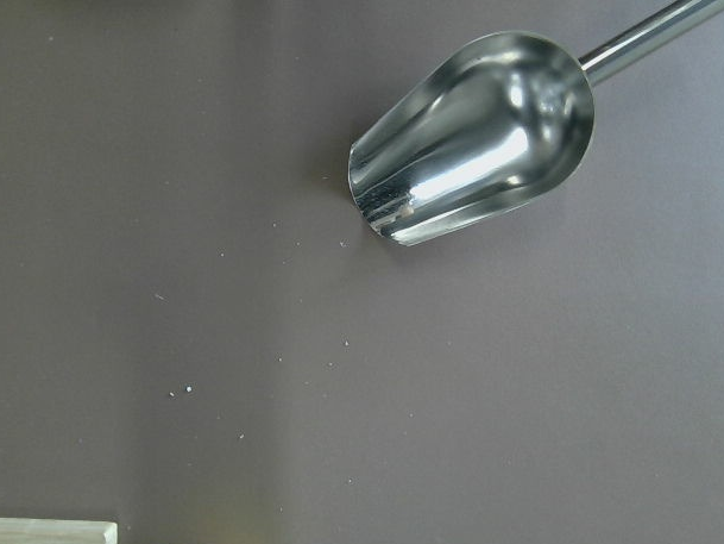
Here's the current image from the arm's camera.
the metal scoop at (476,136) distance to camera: 0.325 m
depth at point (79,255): 0.344 m
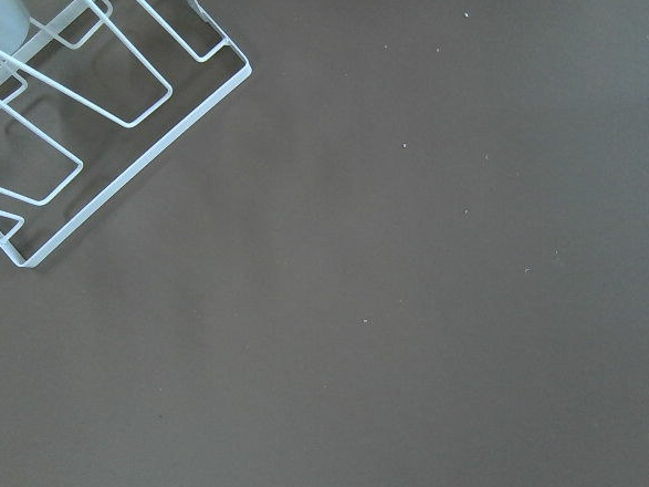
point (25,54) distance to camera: 0.395 m
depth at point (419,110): 0.385 m
